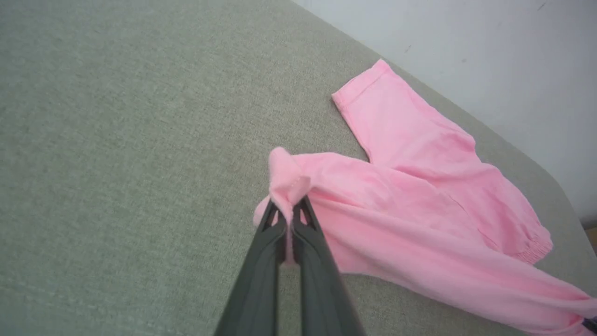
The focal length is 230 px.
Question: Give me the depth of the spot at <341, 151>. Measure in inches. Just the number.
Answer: 9.1

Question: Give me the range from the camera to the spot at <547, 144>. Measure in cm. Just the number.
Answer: 62.3

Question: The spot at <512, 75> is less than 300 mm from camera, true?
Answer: Nope

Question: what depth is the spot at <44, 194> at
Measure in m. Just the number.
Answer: 0.141

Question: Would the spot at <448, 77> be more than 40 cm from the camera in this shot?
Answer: Yep

